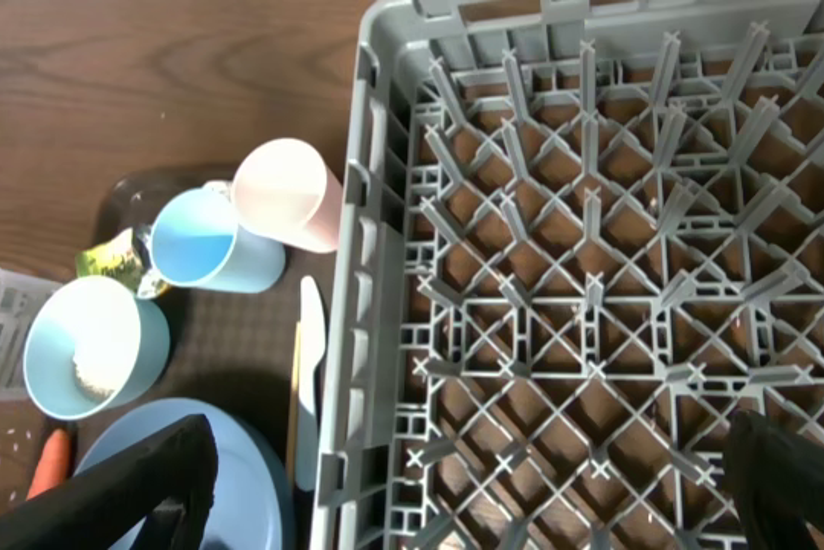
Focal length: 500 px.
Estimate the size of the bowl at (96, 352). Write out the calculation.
Real size ~ 11.6 cm
Edges: (55, 417), (129, 292)
Apparent size = sqrt((129 - 55)**2 + (417 - 292)**2) = 145 px
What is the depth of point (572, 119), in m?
0.397
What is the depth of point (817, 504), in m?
0.067
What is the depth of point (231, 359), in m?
0.430
